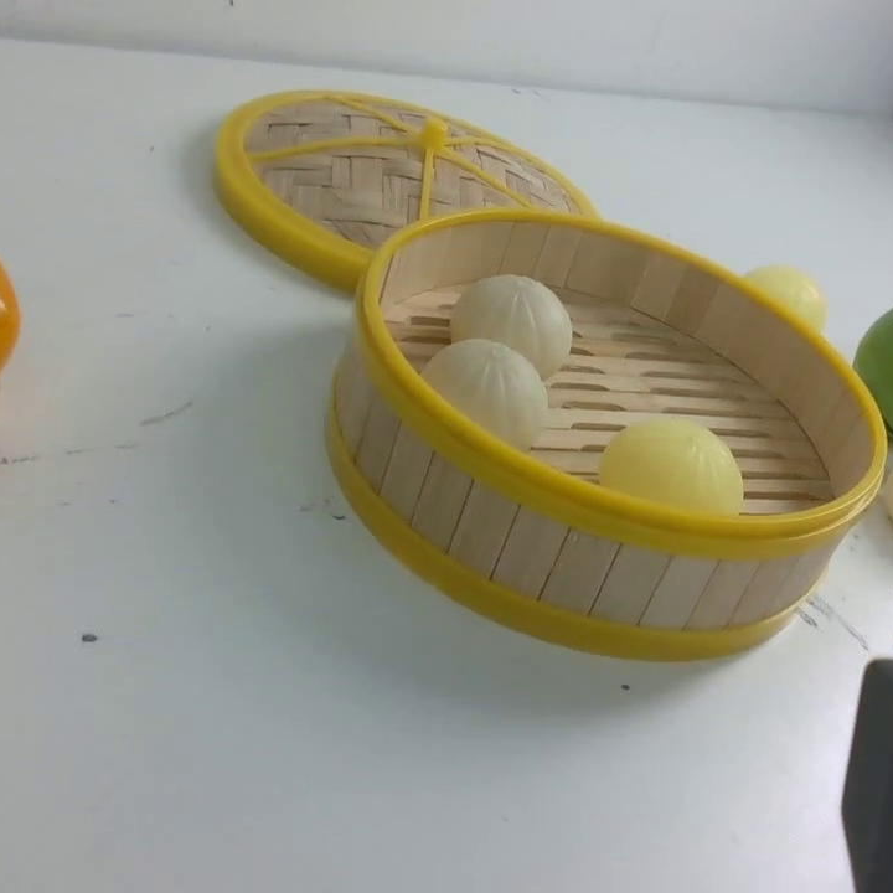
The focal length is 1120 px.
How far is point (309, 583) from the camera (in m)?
0.387
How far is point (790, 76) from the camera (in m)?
0.990
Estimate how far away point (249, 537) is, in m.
0.395
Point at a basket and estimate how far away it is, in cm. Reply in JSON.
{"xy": [590, 504], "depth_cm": 36.3}
